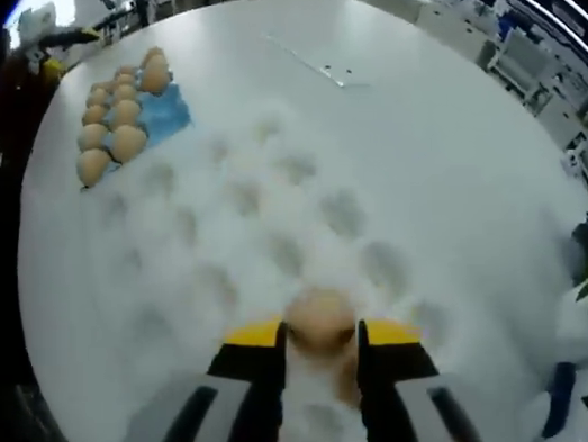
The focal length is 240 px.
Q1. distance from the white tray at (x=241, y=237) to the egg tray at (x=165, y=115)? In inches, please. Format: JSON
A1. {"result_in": 6.9}

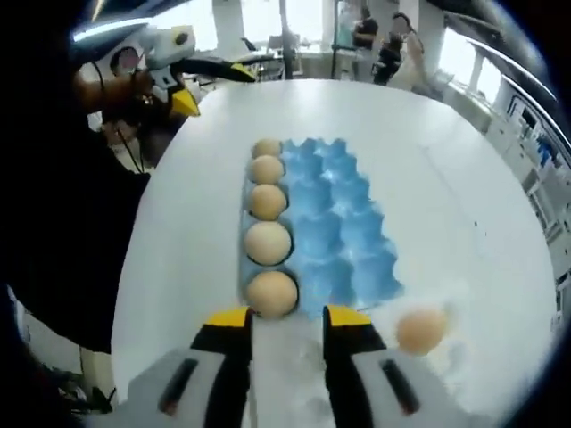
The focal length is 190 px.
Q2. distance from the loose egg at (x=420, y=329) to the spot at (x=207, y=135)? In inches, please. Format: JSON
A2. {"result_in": 19.0}

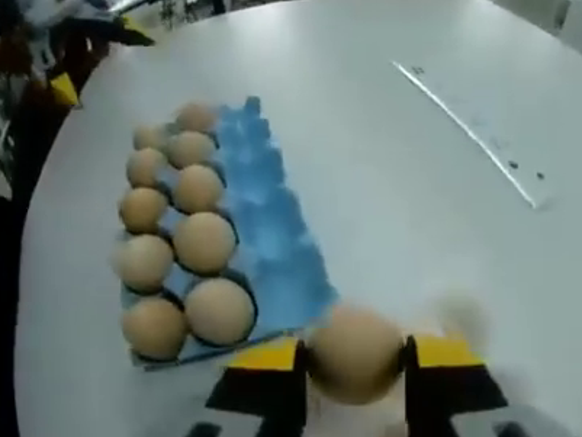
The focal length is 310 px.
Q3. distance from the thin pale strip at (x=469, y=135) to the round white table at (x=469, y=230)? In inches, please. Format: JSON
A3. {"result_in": 5.0}

